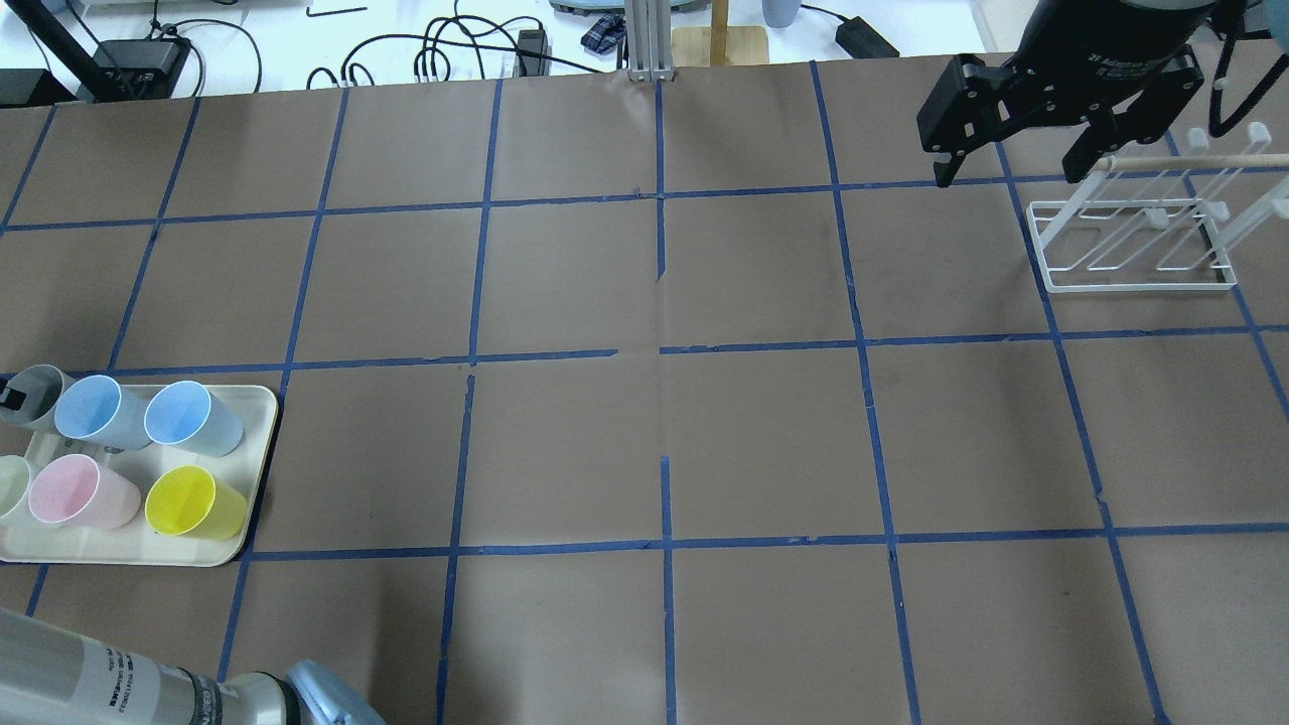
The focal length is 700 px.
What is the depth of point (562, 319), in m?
0.910
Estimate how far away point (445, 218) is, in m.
0.989
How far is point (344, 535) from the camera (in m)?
0.806
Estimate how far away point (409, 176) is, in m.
1.028
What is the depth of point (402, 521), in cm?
81.3
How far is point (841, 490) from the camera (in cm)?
80.0
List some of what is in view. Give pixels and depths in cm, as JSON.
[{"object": "wooden mug tree stand", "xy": [719, 43], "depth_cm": 114.1}, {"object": "blue cup on desk", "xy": [778, 13], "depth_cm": 117.6}, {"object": "pink cup", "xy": [79, 491], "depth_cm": 79.9}, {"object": "blue cup near yellow", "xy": [184, 413], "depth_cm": 83.9}, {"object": "white wire cup rack", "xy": [1180, 228], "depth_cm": 89.8}]
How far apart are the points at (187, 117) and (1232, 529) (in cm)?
149.8
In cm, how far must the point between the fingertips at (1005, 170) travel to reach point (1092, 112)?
8.7
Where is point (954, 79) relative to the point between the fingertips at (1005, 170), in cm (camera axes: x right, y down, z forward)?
-7.3, -3.2, -8.3
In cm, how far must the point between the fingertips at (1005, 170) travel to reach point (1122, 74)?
13.8
